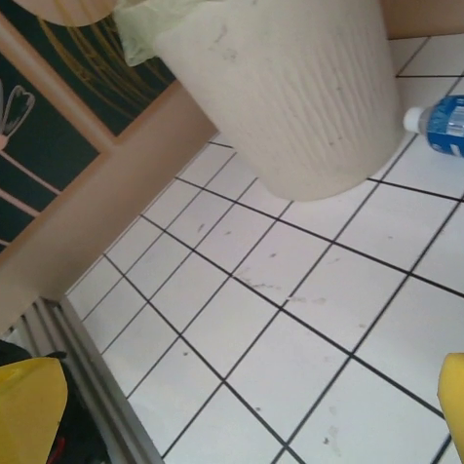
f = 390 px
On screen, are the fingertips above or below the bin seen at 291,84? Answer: below
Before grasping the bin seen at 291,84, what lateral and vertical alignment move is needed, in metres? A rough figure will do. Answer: 0.04 meters to the right, 0.04 meters up
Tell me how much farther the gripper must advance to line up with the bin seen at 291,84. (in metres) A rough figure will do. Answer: 0.33 meters
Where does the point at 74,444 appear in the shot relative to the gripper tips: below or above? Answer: below
